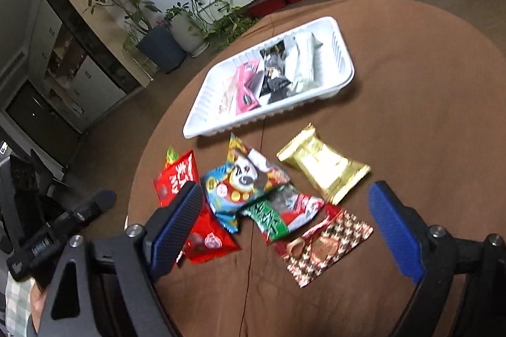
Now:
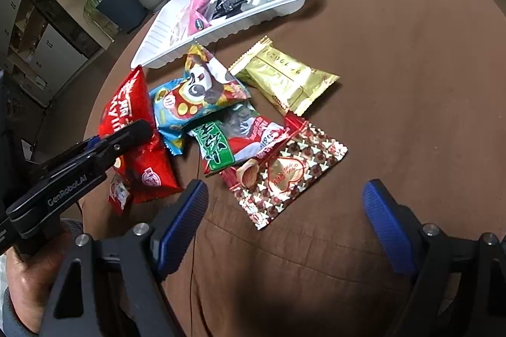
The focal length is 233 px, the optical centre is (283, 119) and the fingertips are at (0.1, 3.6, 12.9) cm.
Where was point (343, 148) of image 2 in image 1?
[370, 229]
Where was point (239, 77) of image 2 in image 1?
[287, 162]
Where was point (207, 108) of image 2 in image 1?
[257, 193]
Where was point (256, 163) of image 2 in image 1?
[302, 241]
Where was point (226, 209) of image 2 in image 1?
[276, 270]
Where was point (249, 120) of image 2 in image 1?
[293, 197]
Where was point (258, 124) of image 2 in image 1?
[301, 200]
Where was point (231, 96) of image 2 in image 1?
[275, 182]
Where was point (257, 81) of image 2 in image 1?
[302, 169]
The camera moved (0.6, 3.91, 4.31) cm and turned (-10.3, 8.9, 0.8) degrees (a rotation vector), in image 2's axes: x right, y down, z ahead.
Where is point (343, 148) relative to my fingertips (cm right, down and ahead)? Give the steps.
Match in image 1: (370, 229)
Lens distortion: too large to triangulate
Depth ≈ 14.4 cm
Right of the camera = (x - centre x) × depth / focal length = (343 - 283) × 14.4 / 233 = 3.7 cm
Down from the camera = (y - centre y) × depth / focal length = (148 - 119) × 14.4 / 233 = 1.8 cm
Offset = (right, down, depth) - fingertips = (3.7, 1.8, 14.4) - (0.1, 3.6, 12.9) = (3.6, -1.8, 1.5) cm
Between the fingers? no
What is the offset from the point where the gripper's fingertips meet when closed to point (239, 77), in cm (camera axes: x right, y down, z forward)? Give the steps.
Match in image 1: (287, 162)
Lens distortion: small
Corrected for the turn = (287, 162) rotated by (10.3, -8.9, -0.8) degrees = (251, 120)
Shift in y = 120 - 77 = 43 px
Pixels from centre = 120 - 119 = 1 px
Depth = (focal length × move down - pixels from centre × move ahead) / shift = (233 × 3.91 - 1 × 4.31) / 43 = (911.03 - 4.31) / 43 = 906.72 / 43 = 21.1 cm
Right of the camera ≈ -4.1 cm
Down from the camera ≈ -4.0 cm
Offset = (right, down, depth) - fingertips = (-4.1, -4.0, 21.1) - (0.1, 3.6, 12.9) = (-4.2, -7.6, 8.2) cm
Between the fingers? no
